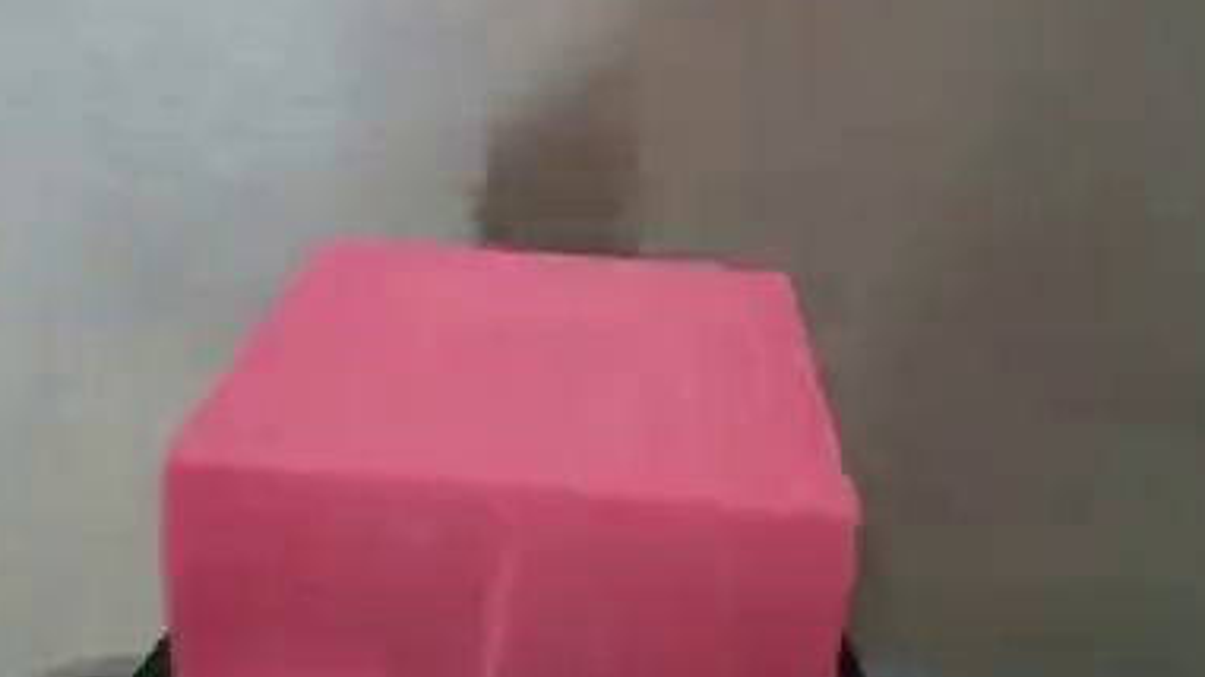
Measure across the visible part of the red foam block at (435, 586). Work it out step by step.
Real size ≈ 5.7 cm
Endpoints: (169, 586), (849, 586)
Apparent size = 849 - 169 = 680 px
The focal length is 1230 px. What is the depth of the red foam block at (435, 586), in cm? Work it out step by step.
Distance = focal length · real size / apparent size = 1230 · 5.7 / 680 = 10.3 cm
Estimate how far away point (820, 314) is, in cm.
19.4
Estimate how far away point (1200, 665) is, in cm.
20.4
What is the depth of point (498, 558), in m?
0.101
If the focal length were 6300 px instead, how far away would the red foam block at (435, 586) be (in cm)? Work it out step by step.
Distance = focal length · real size / apparent size = 6300 · 5.7 / 680 = 52.8 cm
